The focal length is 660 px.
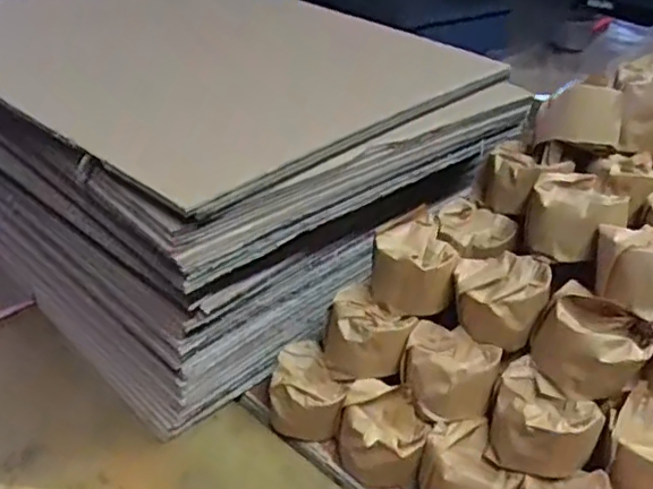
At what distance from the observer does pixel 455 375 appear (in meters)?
0.560

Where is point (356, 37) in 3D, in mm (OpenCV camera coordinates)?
(42, -289, 916)

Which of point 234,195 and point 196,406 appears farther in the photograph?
point 196,406

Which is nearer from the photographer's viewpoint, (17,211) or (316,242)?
(316,242)

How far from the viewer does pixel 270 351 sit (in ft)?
2.161

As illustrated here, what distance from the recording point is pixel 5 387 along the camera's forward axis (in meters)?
0.658

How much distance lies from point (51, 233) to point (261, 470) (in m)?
0.314

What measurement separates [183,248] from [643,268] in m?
0.354

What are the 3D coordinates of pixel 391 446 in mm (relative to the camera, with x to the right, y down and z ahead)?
(56, 174, 565)

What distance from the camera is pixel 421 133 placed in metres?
0.628

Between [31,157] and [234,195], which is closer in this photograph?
[234,195]

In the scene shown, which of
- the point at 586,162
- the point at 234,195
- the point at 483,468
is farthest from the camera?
the point at 586,162

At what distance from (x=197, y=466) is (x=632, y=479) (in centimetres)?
36.6

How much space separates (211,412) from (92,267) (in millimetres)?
181

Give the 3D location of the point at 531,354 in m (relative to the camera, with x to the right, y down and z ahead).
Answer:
(0.177, 0.095, 0.567)

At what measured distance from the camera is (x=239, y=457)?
1.975 ft

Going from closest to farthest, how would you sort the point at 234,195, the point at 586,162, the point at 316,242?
the point at 234,195 → the point at 316,242 → the point at 586,162

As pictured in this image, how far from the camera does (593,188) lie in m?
0.607

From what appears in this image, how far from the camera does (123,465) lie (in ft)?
1.928

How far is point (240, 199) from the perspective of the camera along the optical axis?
0.484 meters

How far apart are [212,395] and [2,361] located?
0.241 meters

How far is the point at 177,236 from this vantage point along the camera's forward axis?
18.43 inches

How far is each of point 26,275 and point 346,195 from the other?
0.419 metres
